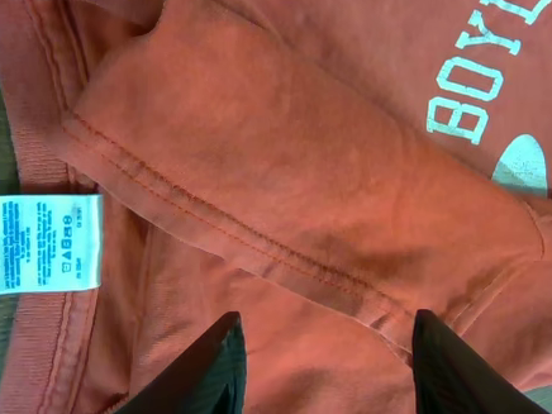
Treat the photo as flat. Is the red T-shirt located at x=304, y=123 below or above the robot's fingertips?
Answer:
above
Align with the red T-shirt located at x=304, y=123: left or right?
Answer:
left
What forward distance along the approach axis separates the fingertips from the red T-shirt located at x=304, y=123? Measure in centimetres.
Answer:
8.8
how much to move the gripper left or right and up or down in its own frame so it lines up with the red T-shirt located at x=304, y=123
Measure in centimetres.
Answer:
1.1 to the left, then 2.2 up
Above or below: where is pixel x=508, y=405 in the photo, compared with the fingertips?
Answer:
below
